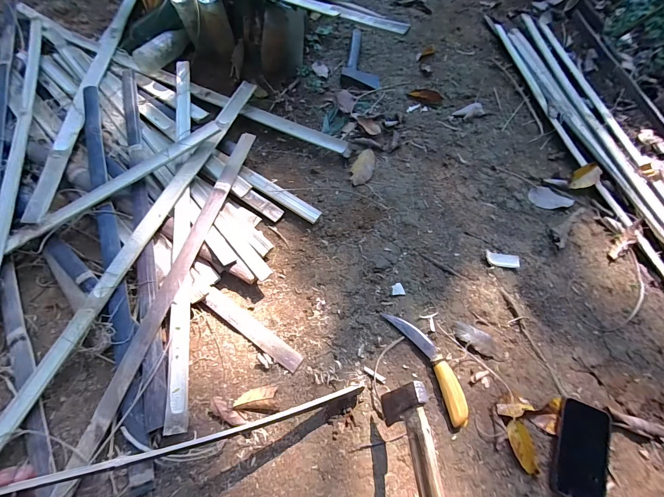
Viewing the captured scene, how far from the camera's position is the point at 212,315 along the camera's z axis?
58.7 cm

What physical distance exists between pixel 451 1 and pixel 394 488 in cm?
163.4

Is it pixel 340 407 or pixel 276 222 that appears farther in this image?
pixel 276 222

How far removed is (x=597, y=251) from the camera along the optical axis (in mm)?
715

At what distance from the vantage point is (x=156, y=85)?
0.835 m

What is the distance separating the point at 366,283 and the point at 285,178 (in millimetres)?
321

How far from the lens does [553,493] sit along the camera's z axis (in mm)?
484

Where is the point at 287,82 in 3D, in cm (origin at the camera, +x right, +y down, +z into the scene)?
(-13.0, -48.7, 90.9)

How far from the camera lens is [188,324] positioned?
54.4 cm

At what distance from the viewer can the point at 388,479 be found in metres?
0.474

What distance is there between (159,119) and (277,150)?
11.68 inches

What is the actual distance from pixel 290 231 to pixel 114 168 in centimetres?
42.7

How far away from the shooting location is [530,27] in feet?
3.851

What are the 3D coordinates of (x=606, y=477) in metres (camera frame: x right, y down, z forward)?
(0.434, 0.363, 0.491)

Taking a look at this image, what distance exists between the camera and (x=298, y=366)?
54.7 centimetres

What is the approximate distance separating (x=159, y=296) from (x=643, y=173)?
1221mm

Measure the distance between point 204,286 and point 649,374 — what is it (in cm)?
84.4

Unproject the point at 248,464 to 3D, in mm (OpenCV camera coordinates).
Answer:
(-128, 330, 475)

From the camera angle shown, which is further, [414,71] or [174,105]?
[414,71]

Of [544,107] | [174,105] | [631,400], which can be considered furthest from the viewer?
[544,107]

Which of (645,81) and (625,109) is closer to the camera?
(625,109)

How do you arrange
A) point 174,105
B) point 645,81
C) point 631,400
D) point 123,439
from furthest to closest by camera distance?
point 645,81 > point 174,105 > point 631,400 > point 123,439

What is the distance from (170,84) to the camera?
84.7 cm
